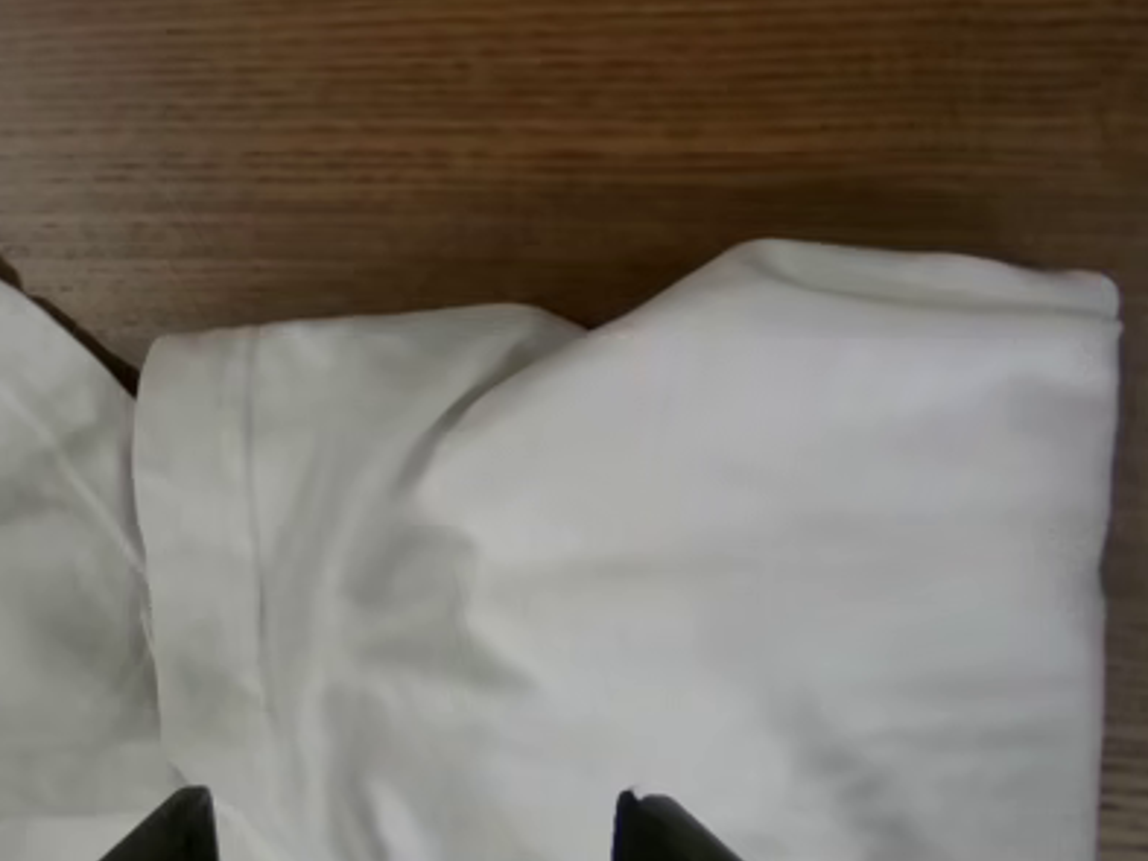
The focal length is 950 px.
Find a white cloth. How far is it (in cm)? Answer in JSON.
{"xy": [670, 553], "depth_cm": 18.8}
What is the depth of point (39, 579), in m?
0.21
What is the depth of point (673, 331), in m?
0.18
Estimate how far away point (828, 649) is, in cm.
18.4
